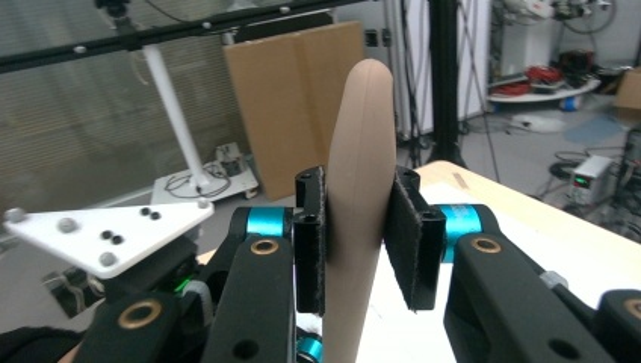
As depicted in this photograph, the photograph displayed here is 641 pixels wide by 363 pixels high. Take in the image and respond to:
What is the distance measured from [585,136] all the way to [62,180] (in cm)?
346.1

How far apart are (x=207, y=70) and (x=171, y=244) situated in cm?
236.3

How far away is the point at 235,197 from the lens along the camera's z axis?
2098mm

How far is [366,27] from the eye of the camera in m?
2.158

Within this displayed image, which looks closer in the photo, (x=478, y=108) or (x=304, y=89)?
(x=304, y=89)

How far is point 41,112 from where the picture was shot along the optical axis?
6.805 ft

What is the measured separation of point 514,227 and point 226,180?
190.9cm

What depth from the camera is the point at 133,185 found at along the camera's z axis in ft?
7.957

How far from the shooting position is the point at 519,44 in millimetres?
2604

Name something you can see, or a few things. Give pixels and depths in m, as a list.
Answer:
- handle [362,197]: 0.091 m

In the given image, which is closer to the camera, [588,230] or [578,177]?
[588,230]

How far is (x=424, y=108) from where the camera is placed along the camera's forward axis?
173.6cm

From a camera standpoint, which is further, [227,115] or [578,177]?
[227,115]

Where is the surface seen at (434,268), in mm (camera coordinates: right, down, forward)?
(28, 21, 80)

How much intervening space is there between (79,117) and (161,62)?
826 mm

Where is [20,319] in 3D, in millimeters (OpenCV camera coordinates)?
(-1461, 677, 1594)

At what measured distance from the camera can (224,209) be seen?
2.004 meters

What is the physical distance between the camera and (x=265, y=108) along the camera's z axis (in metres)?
1.791
